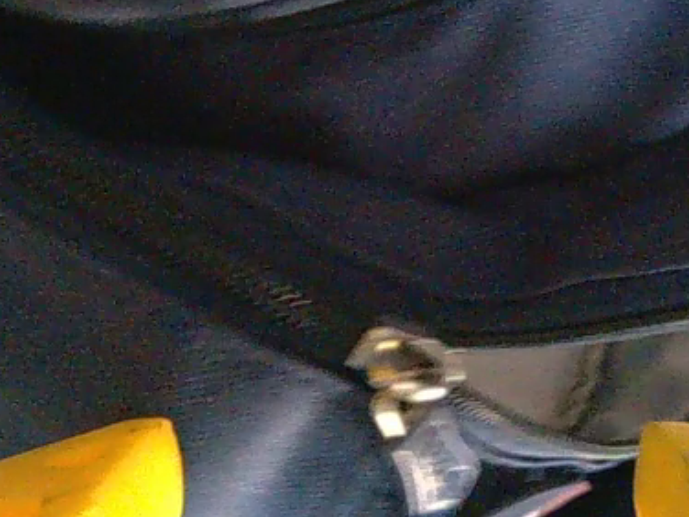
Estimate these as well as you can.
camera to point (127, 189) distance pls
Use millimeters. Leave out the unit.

115

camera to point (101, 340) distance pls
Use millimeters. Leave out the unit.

113

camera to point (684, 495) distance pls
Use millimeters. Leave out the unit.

80

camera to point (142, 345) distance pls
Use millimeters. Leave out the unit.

110

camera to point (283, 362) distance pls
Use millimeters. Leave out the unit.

105

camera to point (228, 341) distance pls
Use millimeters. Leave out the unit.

106

